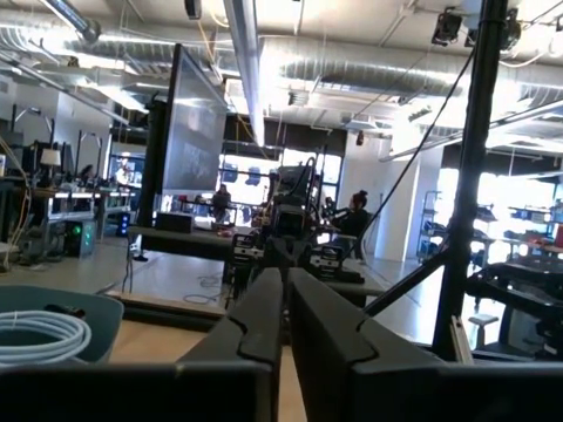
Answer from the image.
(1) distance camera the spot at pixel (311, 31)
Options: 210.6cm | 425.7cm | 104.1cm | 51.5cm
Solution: 425.7cm
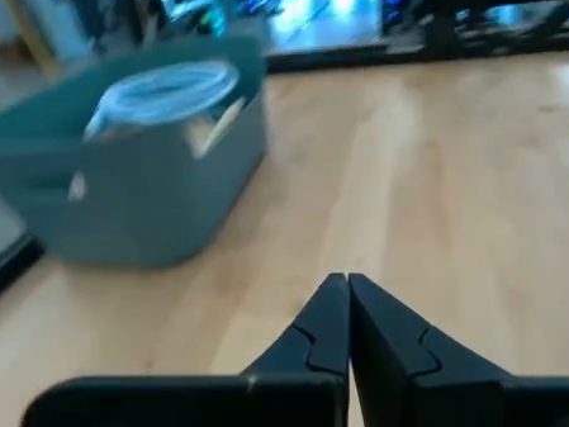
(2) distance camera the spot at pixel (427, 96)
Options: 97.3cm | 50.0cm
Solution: 50.0cm
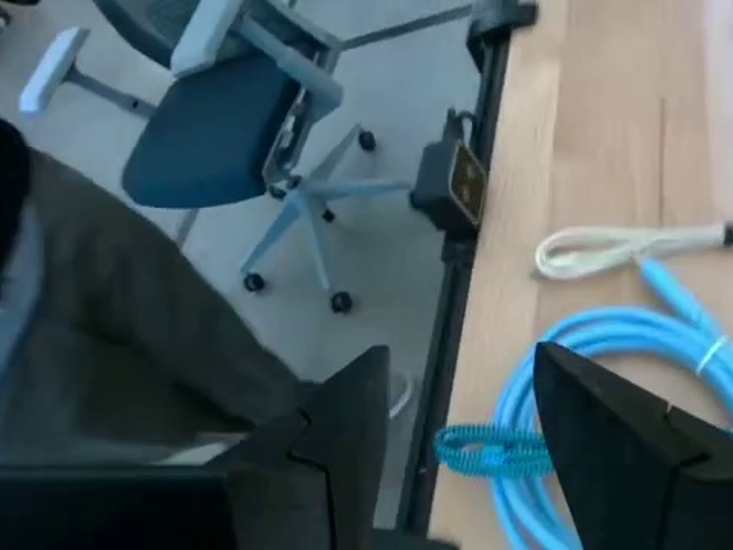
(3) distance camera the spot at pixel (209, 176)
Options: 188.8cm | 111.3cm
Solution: 111.3cm
